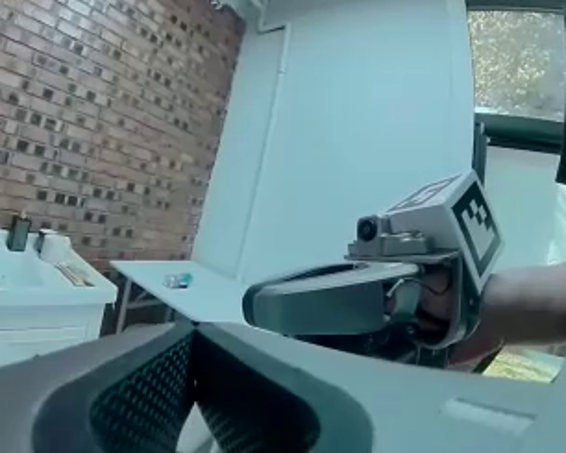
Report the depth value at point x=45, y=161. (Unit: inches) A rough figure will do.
33 in
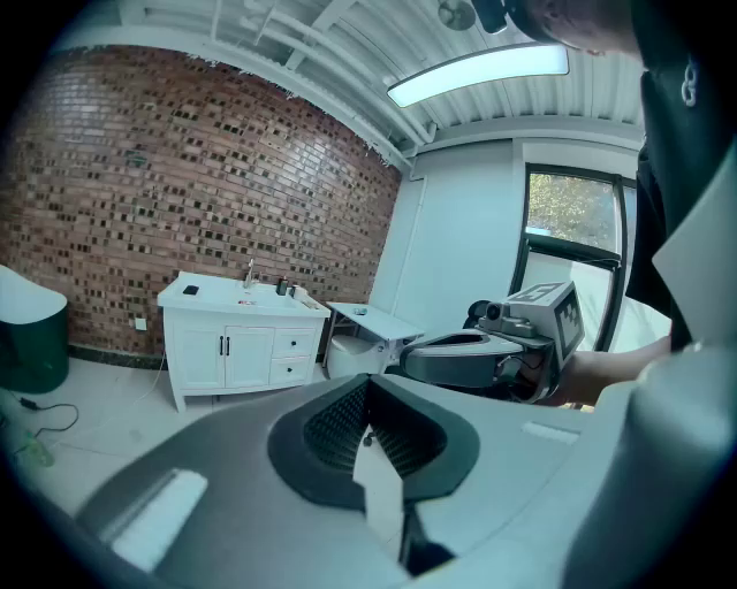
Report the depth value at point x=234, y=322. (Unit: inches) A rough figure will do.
32 in
